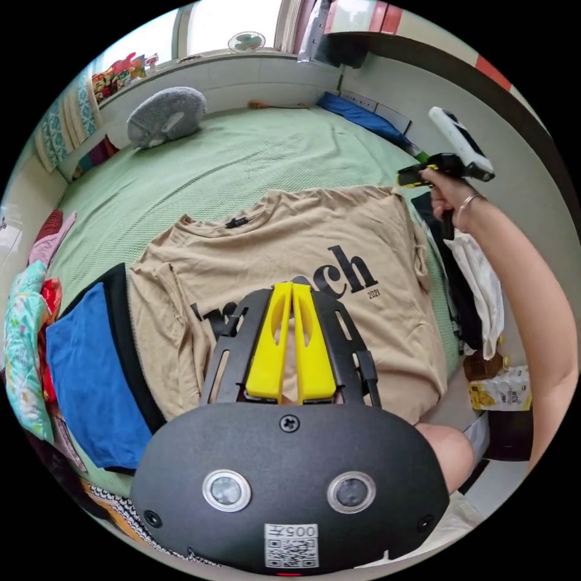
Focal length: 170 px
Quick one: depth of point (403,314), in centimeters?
Approx. 27.7 cm.
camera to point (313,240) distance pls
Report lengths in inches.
Approx. 12.2 in.
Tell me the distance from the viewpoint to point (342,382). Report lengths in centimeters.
Approx. 6.4 cm.
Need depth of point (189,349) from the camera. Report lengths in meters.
Approx. 0.222 m.
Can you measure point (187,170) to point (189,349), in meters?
Approx. 0.516 m.
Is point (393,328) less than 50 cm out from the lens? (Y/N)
Y.
